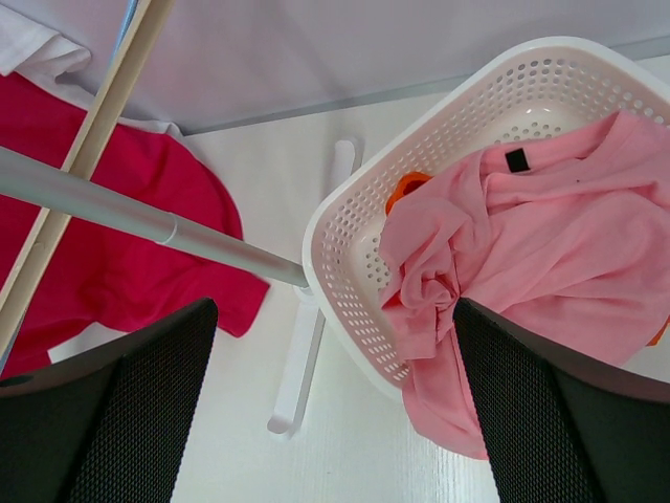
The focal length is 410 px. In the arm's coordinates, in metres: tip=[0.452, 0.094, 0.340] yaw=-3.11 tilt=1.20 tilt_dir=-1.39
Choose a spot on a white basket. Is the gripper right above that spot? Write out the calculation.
White basket: at (555, 84)
Where the gripper would land: (439, 342)
Error right in the image: about 0.132 m
Error up in the image: about 0.259 m
Image right, in the arm's axes = (cos(yaw), sin(yaw)) = (cos(-3.11), sin(-3.11)) = (-1.000, -0.032)
Image up, in the arm's axes = (-sin(yaw), cos(yaw)) = (0.032, -1.000)
Move = error right * image right + error up * image up = 0.132 * (-1.000, -0.032) + 0.259 * (0.032, -1.000) = (-0.124, -0.263) m
New position = tip + move = (0.452, 0.094) + (-0.124, -0.263) = (0.328, -0.169) m
Length of the move = sqrt((-0.124)^2 + (-0.263)^2) = 0.291 m
Lined up (within 0.02 m)? 0.291 >= 0.02, so no
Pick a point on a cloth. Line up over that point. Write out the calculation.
Cloth: at (559, 245)
Where the gripper would land: (439, 342)
Error right in the image: about 0.100 m
Error up in the image: about 0.063 m
Image right, in the arm's axes = (cos(yaw), sin(yaw)) = (cos(-3.11), sin(-3.11)) = (-1.000, -0.032)
Image up, in the arm's axes = (-sin(yaw), cos(yaw)) = (0.032, -1.000)
Move = error right * image right + error up * image up = 0.100 * (-1.000, -0.032) + 0.063 * (0.032, -1.000) = (-0.098, -0.066) m
New position = tip + move = (0.452, 0.094) + (-0.098, -0.066) = (0.354, 0.028) m
Length of the move = sqrt((-0.098)^2 + (-0.066)^2) = 0.118 m
Lined up before the move (within 0.02 m)? 0.118 >= 0.02, so no
